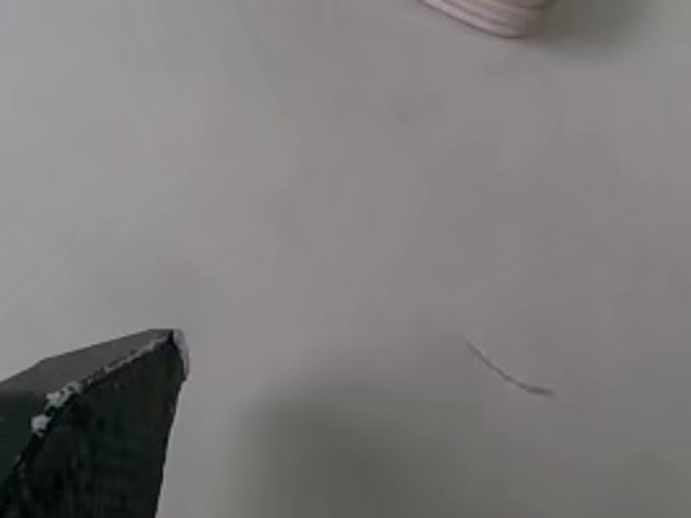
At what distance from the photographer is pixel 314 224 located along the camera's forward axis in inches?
5.01

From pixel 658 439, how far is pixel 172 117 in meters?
0.072

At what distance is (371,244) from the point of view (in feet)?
0.417

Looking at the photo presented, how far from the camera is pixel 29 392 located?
7.6cm

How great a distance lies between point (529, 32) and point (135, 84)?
0.053 metres

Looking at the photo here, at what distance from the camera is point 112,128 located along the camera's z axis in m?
0.128

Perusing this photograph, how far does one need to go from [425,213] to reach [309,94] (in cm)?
2.2

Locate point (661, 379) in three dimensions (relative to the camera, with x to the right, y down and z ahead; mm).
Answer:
(40, 15, 125)

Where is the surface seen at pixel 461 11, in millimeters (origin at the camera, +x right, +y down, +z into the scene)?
(16, -33, 138)

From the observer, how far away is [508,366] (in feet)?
0.405

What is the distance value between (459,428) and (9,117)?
0.214 feet

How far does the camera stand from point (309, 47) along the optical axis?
13.6 cm

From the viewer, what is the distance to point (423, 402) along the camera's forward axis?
12.0 cm

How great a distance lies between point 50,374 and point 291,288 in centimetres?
4.4

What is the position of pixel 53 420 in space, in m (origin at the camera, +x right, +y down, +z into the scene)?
(-0.020, 0.011, 0.073)

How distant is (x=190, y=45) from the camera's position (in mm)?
133

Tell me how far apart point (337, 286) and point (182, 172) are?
24 mm

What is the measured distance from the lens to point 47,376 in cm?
8.2
